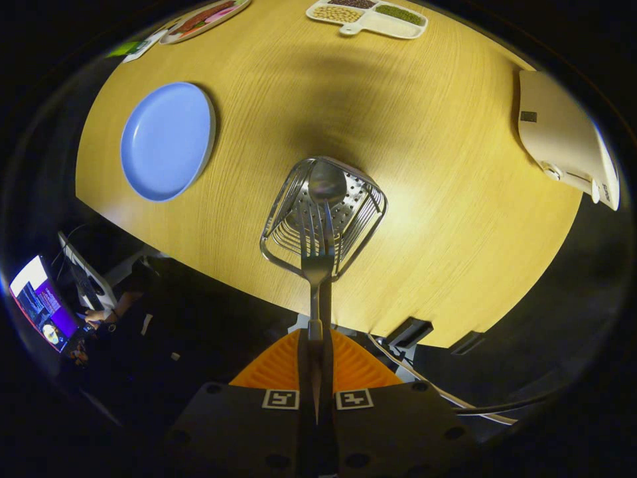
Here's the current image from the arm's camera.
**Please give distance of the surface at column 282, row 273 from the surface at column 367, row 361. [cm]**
approximately 25.7 centimeters

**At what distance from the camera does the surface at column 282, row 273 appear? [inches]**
approximately 13.1 inches

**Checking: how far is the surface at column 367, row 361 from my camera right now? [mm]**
approximately 90 millimeters

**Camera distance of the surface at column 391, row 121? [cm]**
approximately 19.5 centimeters

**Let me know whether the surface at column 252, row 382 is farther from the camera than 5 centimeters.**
yes

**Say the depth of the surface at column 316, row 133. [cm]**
approximately 22.0 centimeters

